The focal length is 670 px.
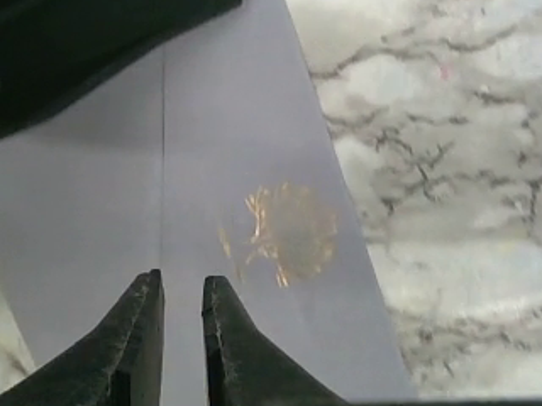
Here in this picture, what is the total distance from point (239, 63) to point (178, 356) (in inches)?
3.65

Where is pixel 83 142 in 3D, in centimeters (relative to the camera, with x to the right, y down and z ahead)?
(-5.5, -1.8, 19.2)

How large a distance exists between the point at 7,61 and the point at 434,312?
0.14m

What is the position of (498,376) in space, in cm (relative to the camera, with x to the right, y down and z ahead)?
(7.0, 5.4, 21.3)

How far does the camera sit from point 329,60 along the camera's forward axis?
189mm

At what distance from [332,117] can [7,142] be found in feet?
0.32

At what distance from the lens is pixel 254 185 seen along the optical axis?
19.5 cm

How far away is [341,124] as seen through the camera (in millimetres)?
193

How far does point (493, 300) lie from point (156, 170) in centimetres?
10.9

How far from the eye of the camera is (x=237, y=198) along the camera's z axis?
0.642ft

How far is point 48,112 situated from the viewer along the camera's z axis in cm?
14.0

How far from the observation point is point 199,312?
0.21 metres

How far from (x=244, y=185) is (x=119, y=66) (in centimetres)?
5.6

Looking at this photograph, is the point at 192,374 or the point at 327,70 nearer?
the point at 327,70

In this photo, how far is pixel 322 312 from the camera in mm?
204

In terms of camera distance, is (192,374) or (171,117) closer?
(171,117)

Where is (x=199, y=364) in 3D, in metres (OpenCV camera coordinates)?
(-0.023, 0.052, 0.210)

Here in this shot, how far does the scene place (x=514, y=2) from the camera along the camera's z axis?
7.35 inches

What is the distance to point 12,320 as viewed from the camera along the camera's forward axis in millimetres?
207

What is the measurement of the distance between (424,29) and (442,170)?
40 mm

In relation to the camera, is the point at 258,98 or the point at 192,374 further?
the point at 192,374
